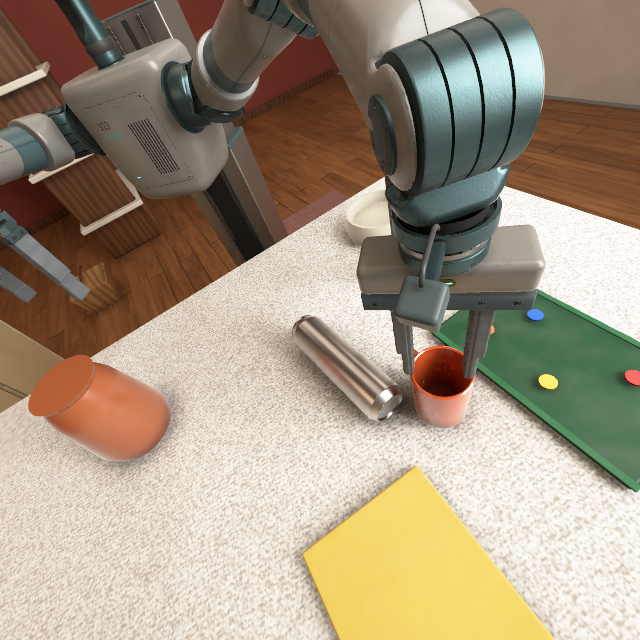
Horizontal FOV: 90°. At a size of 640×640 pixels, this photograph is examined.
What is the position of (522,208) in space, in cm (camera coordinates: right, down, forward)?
(43.1, -23.7, 68.2)

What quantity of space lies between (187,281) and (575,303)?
2.182 m

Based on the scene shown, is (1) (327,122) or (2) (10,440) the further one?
(1) (327,122)

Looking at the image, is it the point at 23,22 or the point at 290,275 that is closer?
the point at 290,275

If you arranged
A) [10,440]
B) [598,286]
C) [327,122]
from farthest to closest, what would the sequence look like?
1. [327,122]
2. [10,440]
3. [598,286]

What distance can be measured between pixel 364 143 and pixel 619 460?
9.877 ft

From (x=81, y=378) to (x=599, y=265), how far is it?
0.841 m

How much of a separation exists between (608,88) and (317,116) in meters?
2.518

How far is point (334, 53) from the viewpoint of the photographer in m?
0.221

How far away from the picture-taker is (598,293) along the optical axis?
515 mm

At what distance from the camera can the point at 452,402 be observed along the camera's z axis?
0.380 metres

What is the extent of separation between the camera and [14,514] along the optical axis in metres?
0.545

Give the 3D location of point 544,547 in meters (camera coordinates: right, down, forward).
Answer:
(0.243, 0.247, 0.348)

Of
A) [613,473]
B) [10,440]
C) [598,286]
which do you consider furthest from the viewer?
[10,440]

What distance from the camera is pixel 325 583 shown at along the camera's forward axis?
14.43 inches

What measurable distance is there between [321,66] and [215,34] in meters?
4.744

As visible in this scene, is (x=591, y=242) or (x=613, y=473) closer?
(x=613, y=473)

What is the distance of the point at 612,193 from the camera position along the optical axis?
1696mm

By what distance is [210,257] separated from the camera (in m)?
2.340

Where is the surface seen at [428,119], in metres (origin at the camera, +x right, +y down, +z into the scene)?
(0.049, -0.090, 0.144)

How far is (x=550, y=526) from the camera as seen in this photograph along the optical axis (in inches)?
14.05

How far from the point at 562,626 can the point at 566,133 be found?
277.4 cm

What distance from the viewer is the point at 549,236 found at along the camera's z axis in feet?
2.017
